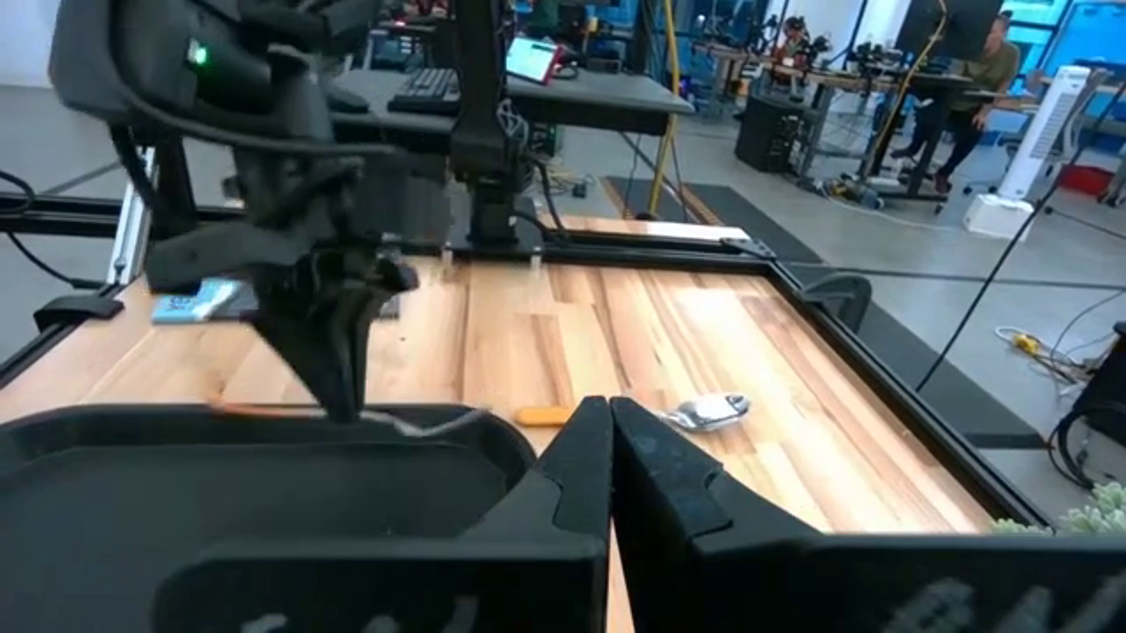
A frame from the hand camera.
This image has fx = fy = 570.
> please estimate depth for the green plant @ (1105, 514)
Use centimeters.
26.8 cm
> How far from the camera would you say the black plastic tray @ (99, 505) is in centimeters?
33.5 cm
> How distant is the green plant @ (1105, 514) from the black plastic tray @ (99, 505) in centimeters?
53.9 cm
